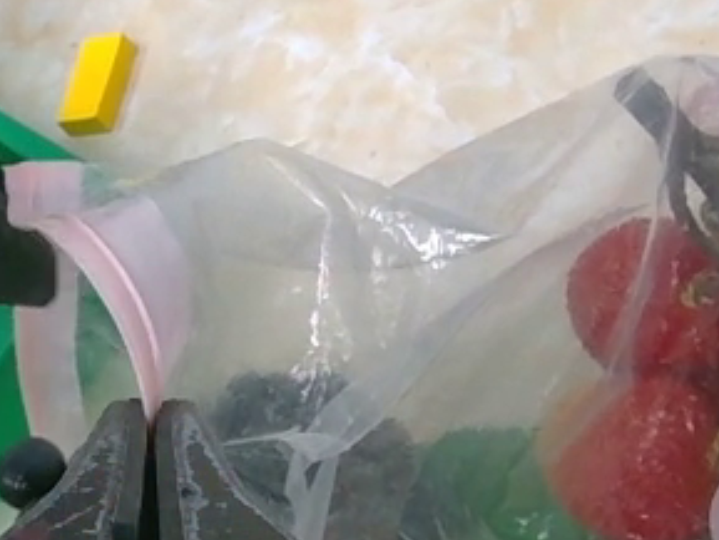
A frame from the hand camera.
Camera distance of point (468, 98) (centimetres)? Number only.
42.3

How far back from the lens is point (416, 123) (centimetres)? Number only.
42.7

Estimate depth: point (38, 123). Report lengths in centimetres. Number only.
52.0

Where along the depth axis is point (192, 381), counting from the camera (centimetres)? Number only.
14.6

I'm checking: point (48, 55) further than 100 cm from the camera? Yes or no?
no

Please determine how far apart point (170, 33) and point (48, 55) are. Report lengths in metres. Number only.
0.077

